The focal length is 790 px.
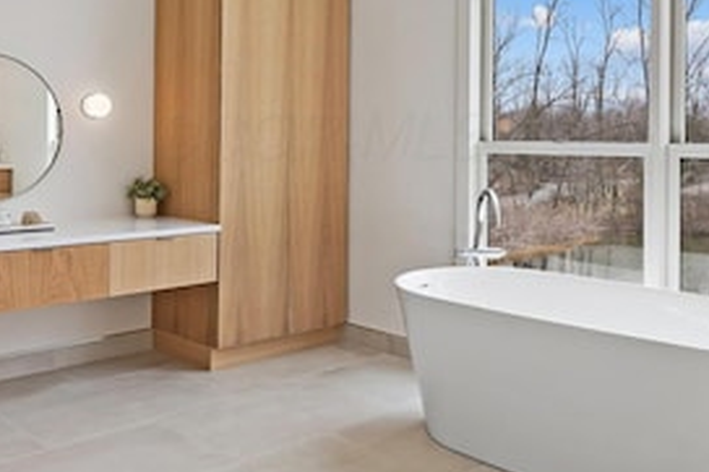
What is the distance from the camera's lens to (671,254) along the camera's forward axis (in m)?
3.45

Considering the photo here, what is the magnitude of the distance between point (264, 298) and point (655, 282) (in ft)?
6.22

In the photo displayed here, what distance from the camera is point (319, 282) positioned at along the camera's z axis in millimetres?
4460

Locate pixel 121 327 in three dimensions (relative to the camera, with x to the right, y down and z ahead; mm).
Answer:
(-1259, 471, 4306)

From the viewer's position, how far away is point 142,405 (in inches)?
140

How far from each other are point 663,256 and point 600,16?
1.13m

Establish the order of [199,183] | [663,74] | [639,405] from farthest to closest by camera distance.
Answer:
[199,183] → [663,74] → [639,405]

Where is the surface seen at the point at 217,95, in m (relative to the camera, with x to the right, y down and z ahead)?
(-0.69, -0.72, 3.89)

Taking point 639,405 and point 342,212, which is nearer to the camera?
point 639,405

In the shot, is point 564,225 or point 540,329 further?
point 564,225

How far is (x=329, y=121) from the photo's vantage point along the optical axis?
443cm

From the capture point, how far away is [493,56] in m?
4.04

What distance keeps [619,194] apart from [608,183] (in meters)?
0.07

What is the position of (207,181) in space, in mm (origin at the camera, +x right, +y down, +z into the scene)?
(-759, -293, 4028)

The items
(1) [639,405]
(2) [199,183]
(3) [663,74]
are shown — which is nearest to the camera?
(1) [639,405]

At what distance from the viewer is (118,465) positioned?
2921 mm

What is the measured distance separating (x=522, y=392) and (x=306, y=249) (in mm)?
1801

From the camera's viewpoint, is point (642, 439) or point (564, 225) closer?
point (642, 439)

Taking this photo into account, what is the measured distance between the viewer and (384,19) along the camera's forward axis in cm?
429

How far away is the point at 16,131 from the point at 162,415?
154 centimetres

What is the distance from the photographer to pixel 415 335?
3184mm

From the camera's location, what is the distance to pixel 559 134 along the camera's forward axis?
383 cm

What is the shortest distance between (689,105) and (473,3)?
3.82 feet
